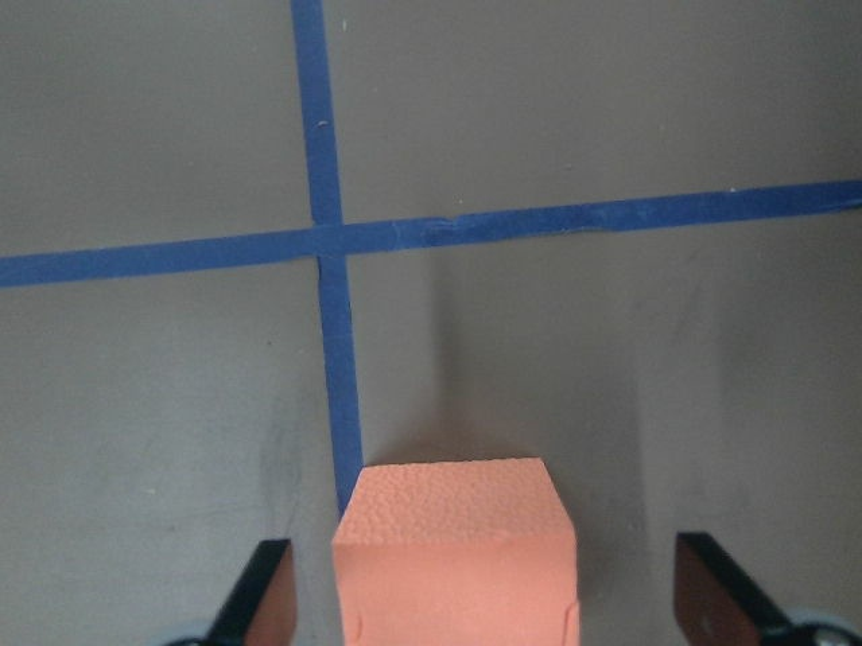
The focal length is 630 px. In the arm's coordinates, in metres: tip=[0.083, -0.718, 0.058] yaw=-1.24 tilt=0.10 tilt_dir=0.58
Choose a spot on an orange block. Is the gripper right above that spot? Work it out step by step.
Orange block: at (453, 552)
Going straight down, the gripper lands at: (480, 550)
Error right in the picture: about -0.007 m
Error up in the picture: about 0.002 m
Picture right, in the arm's axes = (cos(yaw), sin(yaw)) = (cos(-1.24), sin(-1.24)) = (0.325, -0.946)
Picture up, in the arm's axes = (-sin(yaw), cos(yaw)) = (0.946, 0.325)
Move = error right * picture right + error up * picture up = -0.007 * (0.325, -0.946) + 0.002 * (0.946, 0.325) = (0.000, 0.007) m
Target = tip + move = (0.083, -0.718) + (0.000, 0.007) = (0.083, -0.711) m
Distance to move = sqrt(0.000^2 + 0.007^2) = 0.007 m
Lined up (within 0.02 m)? 0.007 < 0.02, so yes
